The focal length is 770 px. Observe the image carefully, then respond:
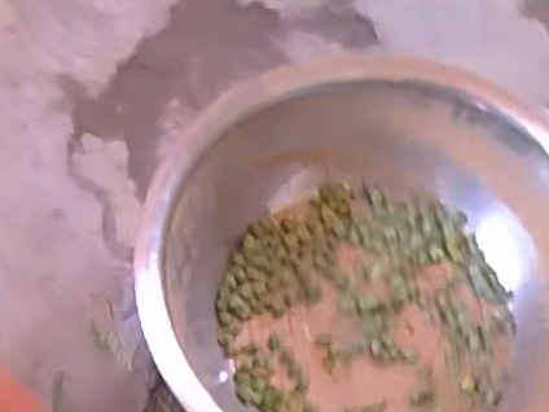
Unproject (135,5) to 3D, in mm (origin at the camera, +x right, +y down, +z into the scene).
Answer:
(-185, -265, 1034)

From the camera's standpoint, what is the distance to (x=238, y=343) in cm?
78.8

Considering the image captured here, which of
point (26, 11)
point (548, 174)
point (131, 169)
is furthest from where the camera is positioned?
point (26, 11)

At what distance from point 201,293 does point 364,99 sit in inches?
10.59

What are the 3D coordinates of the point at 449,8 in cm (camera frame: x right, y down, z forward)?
(22.9, -25.6, 102.8)

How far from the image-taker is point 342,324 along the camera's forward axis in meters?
0.806

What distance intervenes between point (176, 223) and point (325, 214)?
0.202 m

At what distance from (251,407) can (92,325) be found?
186 mm

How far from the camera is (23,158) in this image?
886 mm

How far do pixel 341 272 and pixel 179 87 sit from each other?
0.312m

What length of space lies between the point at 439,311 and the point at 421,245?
0.268 feet

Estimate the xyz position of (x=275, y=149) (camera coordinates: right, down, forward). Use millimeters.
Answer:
(0, -61, 851)

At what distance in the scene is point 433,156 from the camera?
836 millimetres

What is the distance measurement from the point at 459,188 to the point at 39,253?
469 millimetres

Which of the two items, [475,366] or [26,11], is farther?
[26,11]

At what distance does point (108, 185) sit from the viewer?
0.868m

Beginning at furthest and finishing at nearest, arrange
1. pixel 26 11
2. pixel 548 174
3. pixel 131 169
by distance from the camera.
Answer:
1. pixel 26 11
2. pixel 131 169
3. pixel 548 174

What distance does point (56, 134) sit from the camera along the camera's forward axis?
2.933 ft

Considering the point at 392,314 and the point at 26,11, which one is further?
the point at 26,11

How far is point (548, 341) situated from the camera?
802 mm

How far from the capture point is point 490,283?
0.831 metres

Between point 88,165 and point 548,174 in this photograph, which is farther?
point 88,165

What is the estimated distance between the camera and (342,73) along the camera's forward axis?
2.652 ft
